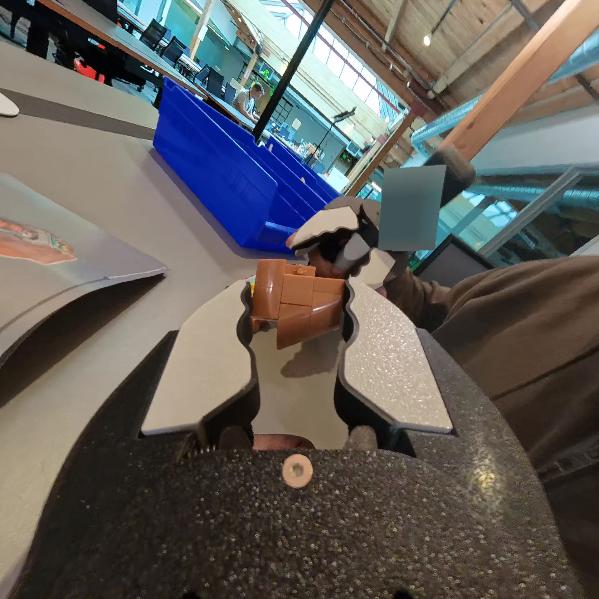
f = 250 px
Give me the depth of the matte grey table seen at (113,201). I need it in cm. ~25.6 cm
Need depth of the open glossy instruction booklet seen at (81,252) from the camera. I need it in cm. ~15.0 cm
Compare the depth of the spot at (45,416) and the bright blue plastic bin seen at (211,162). Which is farther? The bright blue plastic bin seen at (211,162)
What is the depth value of the spot at (156,280), in cm? ~21.3 cm
quick q: the spot at (167,367) under 4 cm from the cam? (Y/N) N
camera to the spot at (325,444) distance pls
I need it in cm. ~19.9 cm
